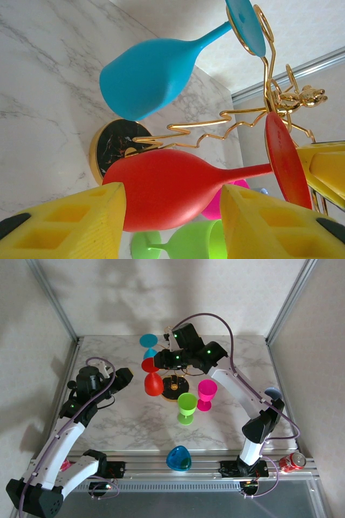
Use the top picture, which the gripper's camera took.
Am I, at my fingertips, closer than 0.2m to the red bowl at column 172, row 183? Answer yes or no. yes
